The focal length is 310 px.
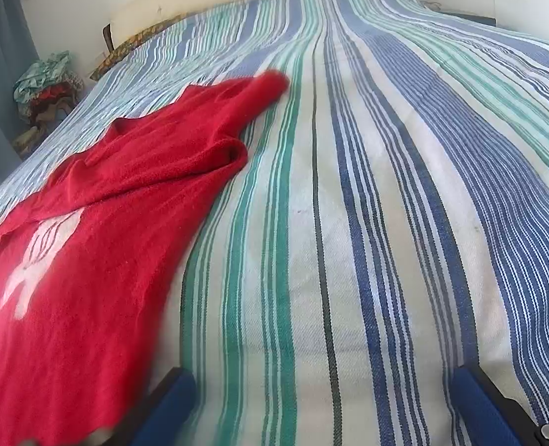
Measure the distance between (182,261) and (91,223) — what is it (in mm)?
97

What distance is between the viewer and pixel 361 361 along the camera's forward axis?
86 mm

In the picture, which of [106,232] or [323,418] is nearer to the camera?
[323,418]

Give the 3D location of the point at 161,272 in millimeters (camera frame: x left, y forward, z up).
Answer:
(54, 138, -22)

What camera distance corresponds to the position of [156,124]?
0.300 m

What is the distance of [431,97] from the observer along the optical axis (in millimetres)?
198

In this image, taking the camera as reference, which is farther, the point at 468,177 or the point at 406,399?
the point at 468,177

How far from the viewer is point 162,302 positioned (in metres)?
0.128

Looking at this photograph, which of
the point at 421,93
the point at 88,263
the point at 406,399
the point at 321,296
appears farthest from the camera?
the point at 421,93

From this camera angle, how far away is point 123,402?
0.302 feet

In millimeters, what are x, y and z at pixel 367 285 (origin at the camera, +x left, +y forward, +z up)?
(-33, 106, -22)

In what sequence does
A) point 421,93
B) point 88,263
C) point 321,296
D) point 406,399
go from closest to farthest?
point 406,399 → point 321,296 → point 88,263 → point 421,93

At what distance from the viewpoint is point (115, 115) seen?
1.781ft

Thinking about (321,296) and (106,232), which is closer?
(321,296)

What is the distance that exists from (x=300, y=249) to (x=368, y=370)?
5.7cm

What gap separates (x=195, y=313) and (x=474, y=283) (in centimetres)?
11.0

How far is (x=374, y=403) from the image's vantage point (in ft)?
0.247

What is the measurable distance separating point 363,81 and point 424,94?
0.211 feet

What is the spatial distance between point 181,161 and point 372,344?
0.168m

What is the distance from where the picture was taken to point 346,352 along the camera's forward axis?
0.089m

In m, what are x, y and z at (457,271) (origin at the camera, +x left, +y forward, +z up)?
(-0.068, 0.099, -0.016)

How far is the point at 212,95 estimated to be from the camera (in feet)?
1.006

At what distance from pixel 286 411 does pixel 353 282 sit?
5.2cm
